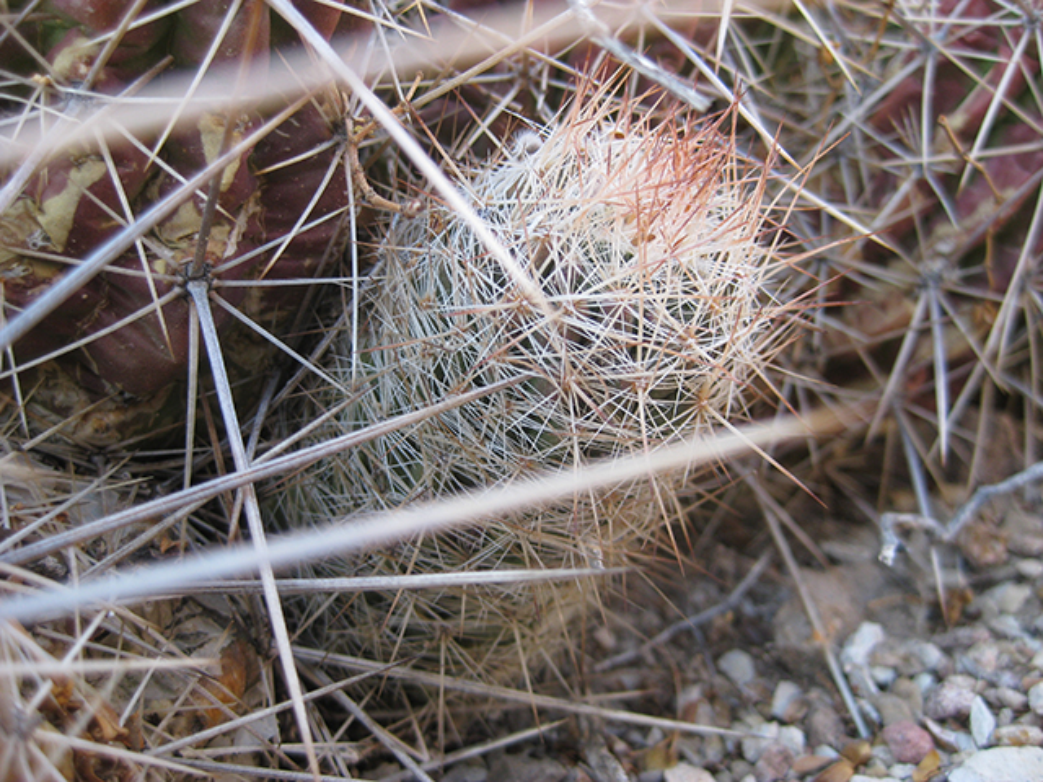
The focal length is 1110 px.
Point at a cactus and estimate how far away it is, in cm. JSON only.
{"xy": [569, 375], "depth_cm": 10.5}
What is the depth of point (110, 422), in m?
0.12
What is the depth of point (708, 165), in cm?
10.7
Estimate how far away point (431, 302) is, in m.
0.11
